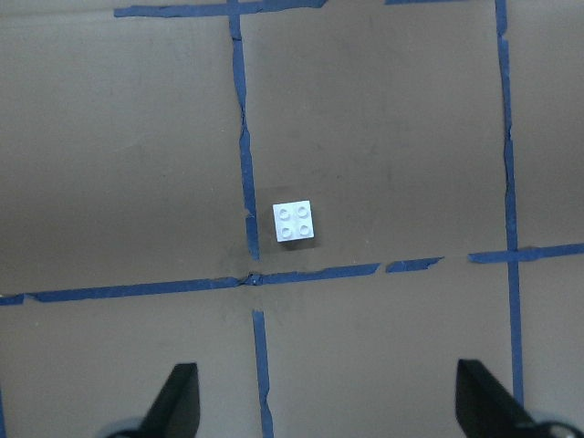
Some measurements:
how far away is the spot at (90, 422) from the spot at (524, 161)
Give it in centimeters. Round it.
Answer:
46 centimeters
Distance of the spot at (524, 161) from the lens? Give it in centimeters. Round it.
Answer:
39 centimeters
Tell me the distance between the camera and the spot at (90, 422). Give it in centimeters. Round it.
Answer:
38 centimeters
